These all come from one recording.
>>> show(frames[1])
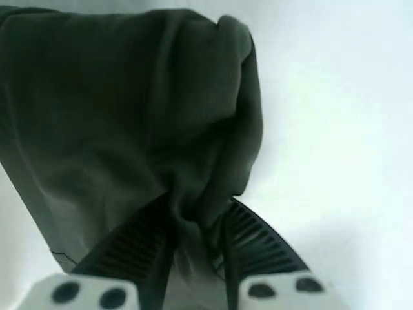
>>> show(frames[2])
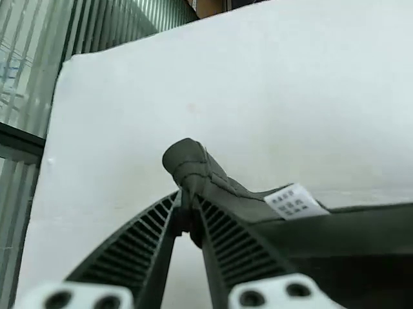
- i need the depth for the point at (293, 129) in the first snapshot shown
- Roughly 191 mm from the viewpoint.
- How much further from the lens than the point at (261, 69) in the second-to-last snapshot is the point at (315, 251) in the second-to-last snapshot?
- My estimate is 51 mm.
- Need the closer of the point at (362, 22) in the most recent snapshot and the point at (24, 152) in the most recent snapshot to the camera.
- The point at (362, 22) in the most recent snapshot is closer to the camera.
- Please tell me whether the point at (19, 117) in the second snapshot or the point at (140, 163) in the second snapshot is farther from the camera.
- Looks like the point at (19, 117) in the second snapshot.
